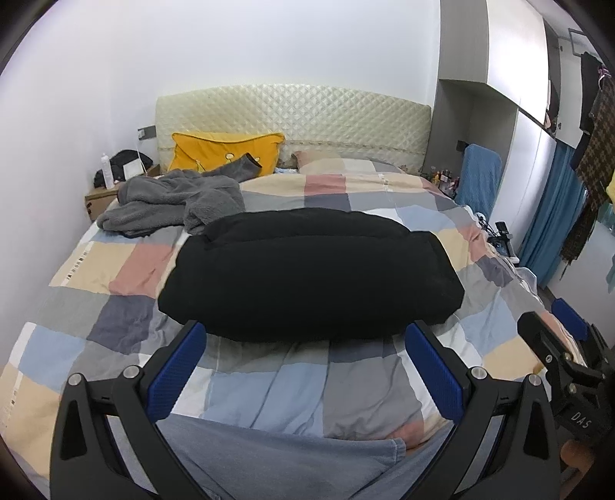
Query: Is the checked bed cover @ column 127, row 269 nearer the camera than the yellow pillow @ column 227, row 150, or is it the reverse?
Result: the checked bed cover
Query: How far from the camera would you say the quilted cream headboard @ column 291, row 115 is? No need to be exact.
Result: 1195 millimeters
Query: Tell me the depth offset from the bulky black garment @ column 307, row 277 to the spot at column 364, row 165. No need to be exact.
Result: 819 millimeters
